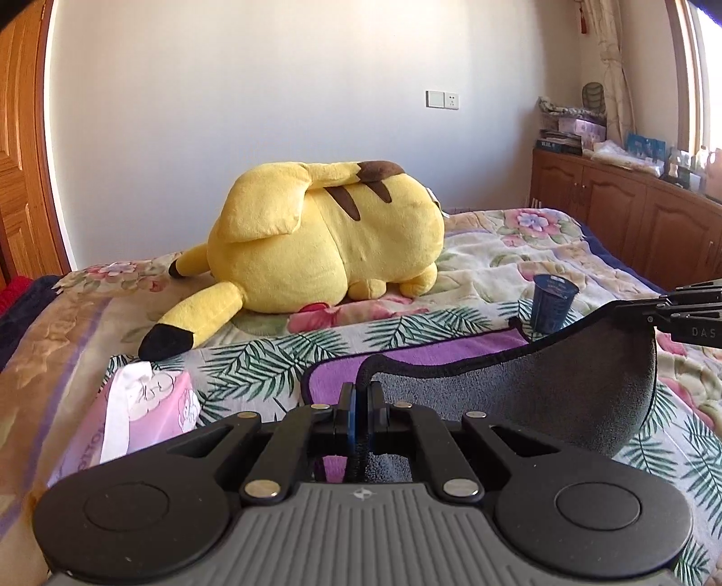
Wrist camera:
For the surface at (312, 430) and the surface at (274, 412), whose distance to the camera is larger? The surface at (274, 412).
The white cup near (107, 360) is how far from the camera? Not in this picture.
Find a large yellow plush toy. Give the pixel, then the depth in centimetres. (325, 239), 48.8 centimeters
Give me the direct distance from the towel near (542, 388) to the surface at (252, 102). 149.1 centimeters.
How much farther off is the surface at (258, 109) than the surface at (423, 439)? 112.2 centimeters.
